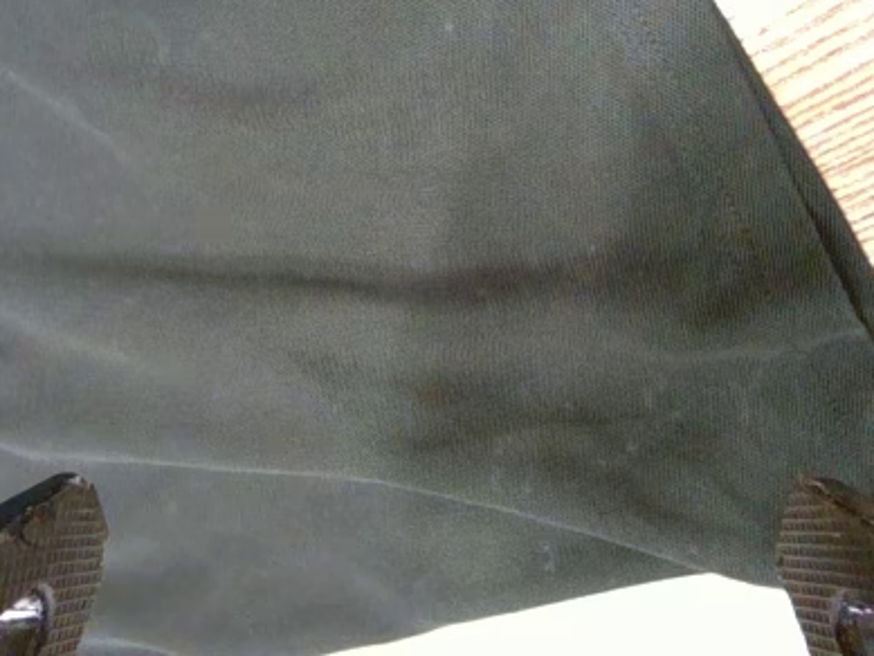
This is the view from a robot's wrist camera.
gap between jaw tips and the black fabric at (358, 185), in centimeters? 12.0 cm
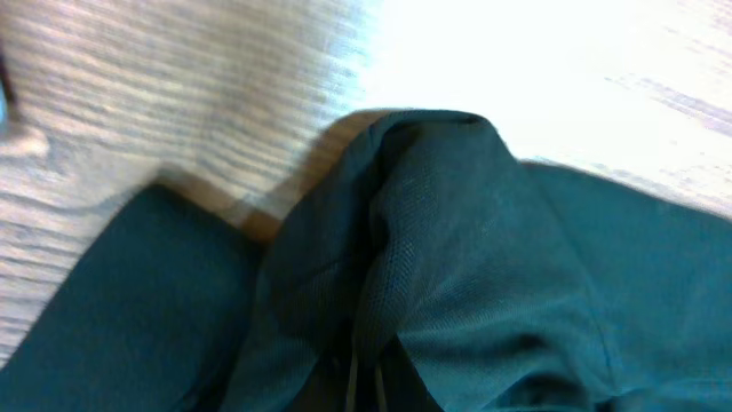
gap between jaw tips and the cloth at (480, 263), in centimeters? 6.7 cm
